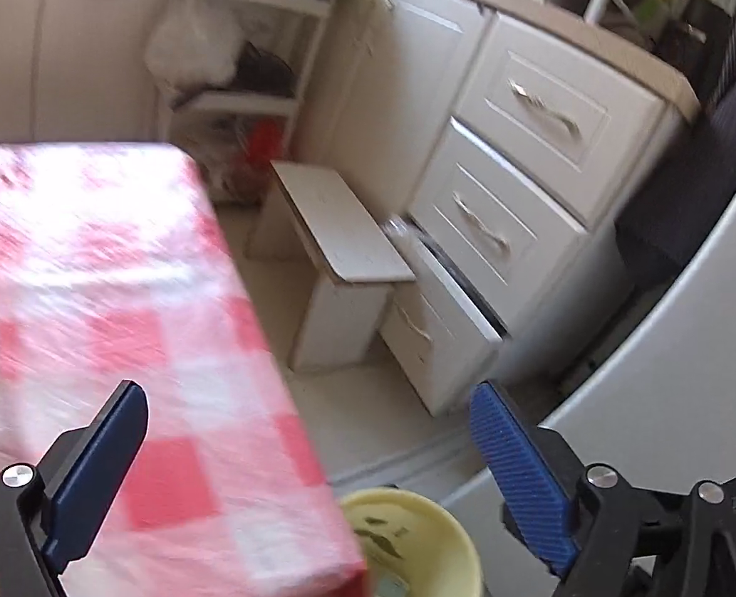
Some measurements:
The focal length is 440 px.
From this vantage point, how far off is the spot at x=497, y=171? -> 694 millimeters, roughly.
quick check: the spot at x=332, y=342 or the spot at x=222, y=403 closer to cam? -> Looks like the spot at x=222, y=403.
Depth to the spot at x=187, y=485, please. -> It's about 229 millimeters away.
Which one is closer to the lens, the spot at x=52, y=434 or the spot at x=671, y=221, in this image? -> The nearer one is the spot at x=52, y=434.
